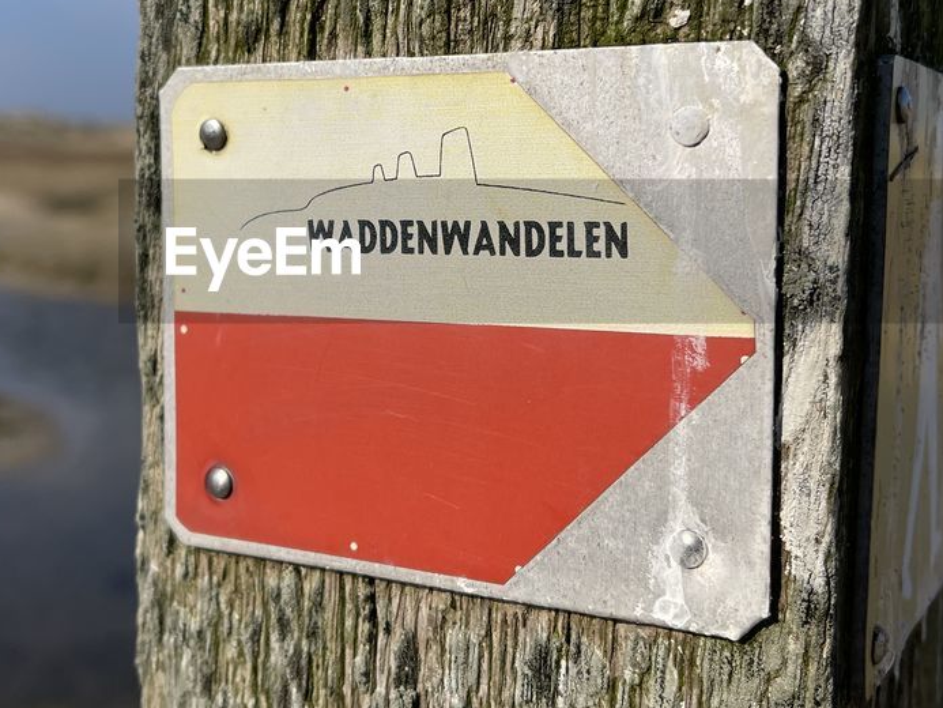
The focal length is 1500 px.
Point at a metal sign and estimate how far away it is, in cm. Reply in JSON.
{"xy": [921, 350], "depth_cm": 28.1}
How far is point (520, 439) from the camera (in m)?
0.263
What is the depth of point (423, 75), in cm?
26.6
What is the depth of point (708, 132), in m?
0.245
